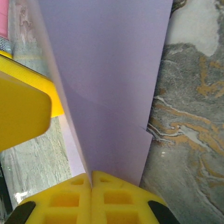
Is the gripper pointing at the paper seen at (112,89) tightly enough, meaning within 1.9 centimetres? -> nope
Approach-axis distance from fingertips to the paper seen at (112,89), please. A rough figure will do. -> roughly 0.02 metres
